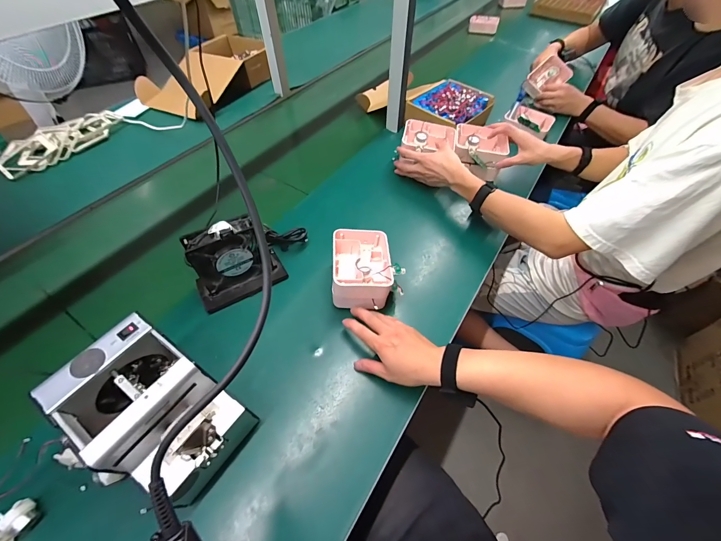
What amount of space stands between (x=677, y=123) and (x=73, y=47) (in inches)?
59.85

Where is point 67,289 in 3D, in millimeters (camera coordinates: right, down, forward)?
(-573, 37, 606)

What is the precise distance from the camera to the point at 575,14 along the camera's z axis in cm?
150.2

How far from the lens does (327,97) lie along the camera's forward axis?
1.11 m

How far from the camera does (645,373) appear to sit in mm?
1183

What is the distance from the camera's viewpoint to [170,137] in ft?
2.94

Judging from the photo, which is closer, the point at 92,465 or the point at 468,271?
the point at 92,465

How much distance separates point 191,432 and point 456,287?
0.48 meters

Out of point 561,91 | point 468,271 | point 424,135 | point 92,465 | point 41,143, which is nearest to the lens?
point 92,465

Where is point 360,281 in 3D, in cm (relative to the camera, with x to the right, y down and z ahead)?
(0.0, 1.8, 50.9)

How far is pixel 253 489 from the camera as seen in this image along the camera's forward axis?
0.42m

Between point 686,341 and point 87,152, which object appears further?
point 686,341

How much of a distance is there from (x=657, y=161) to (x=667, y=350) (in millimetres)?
1113

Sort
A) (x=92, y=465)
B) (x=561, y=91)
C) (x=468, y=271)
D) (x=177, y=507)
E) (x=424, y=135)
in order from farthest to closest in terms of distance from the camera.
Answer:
(x=561, y=91) > (x=424, y=135) > (x=468, y=271) > (x=177, y=507) > (x=92, y=465)

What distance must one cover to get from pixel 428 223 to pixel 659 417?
511 mm

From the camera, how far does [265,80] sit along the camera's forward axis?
1086 millimetres

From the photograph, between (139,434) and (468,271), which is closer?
(139,434)

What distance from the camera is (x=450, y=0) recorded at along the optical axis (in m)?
1.86

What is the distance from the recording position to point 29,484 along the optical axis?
40.0 cm

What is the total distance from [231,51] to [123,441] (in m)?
1.36

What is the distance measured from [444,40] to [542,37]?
693 millimetres

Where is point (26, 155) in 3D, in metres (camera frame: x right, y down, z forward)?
(-0.898, -0.308, 0.833)

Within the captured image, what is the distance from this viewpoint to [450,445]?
3.160 feet
